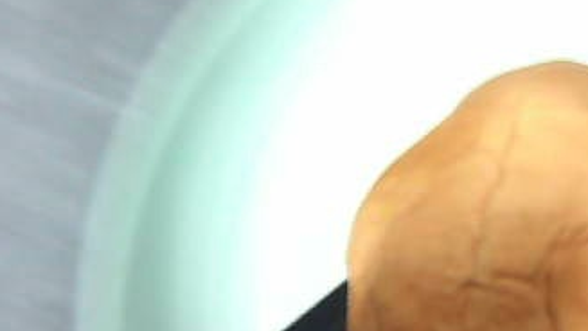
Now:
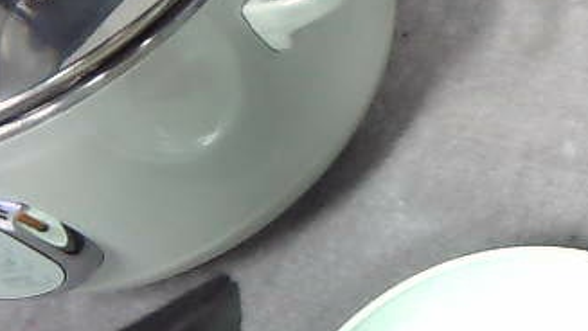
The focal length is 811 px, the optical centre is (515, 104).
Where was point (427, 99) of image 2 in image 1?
out of view
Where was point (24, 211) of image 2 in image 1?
out of view
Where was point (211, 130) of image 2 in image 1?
out of view
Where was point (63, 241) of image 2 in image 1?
out of view
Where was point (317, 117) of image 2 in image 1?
out of view
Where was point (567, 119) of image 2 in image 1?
out of view
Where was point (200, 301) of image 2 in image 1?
on the gripper
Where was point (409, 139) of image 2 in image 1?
out of view
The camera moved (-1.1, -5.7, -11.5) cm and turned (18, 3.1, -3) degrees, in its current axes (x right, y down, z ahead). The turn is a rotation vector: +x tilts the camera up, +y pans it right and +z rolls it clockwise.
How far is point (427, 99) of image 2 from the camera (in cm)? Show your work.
In image 1: out of view, so can't triangulate
Estimated depth ≈ 38.1 cm
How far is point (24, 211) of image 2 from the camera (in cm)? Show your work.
In image 1: out of view, so can't triangulate
Estimated depth ≈ 26.7 cm
